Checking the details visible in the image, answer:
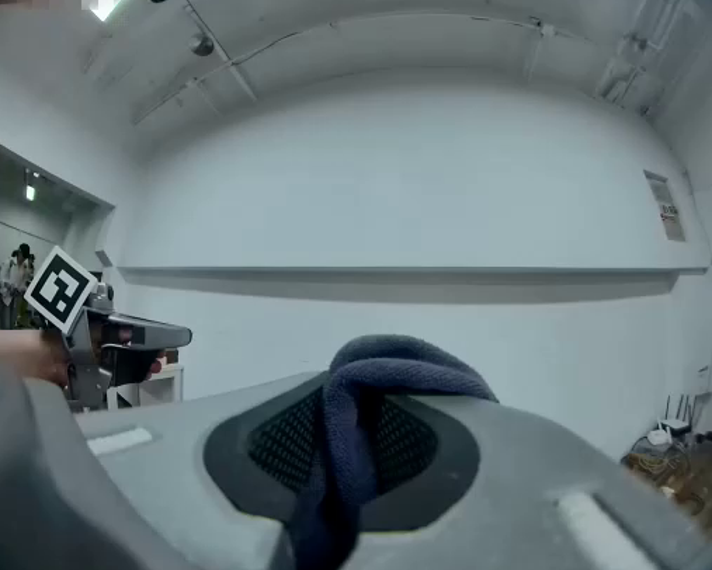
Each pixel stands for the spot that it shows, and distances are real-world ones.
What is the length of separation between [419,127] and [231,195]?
50.74 inches

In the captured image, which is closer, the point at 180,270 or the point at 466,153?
the point at 466,153

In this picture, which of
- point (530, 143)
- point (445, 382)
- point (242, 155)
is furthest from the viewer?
point (242, 155)

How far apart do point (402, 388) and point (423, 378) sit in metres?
0.010

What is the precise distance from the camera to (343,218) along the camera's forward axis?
3.412 feet

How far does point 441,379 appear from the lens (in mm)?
82

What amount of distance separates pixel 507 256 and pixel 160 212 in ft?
8.372

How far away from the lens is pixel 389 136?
106.0 centimetres

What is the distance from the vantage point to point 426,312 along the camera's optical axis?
104.6cm

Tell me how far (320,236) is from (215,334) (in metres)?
1.010

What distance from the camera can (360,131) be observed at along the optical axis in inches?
43.57

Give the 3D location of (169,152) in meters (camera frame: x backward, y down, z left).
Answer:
(-1.575, -1.407, 2.036)

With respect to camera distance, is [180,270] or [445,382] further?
[180,270]

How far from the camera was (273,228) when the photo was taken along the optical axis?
1118mm

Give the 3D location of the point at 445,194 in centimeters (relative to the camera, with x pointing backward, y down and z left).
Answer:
(-95.3, -44.7, -45.1)

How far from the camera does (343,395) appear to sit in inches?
3.54

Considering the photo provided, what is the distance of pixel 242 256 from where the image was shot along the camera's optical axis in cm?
113.6
